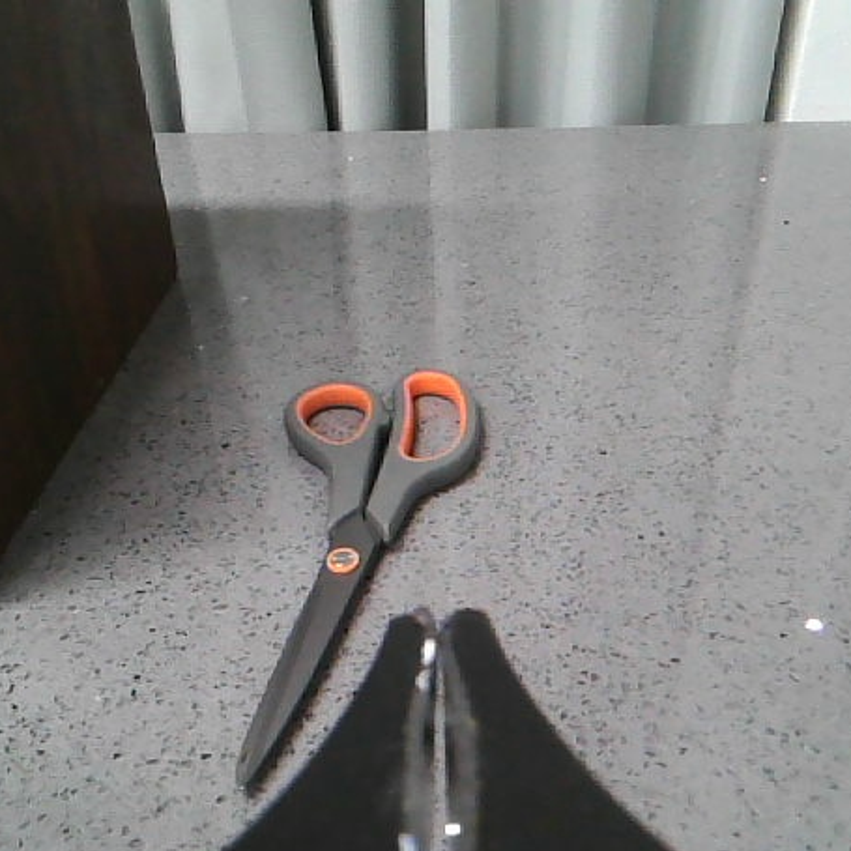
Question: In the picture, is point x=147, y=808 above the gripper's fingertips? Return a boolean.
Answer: false

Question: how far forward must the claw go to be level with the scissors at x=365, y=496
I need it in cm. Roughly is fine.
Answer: 20

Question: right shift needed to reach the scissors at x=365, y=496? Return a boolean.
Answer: false

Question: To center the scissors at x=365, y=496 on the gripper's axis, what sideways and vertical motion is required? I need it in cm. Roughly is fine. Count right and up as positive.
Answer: (-2, -7)

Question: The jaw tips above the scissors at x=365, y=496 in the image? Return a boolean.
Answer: false

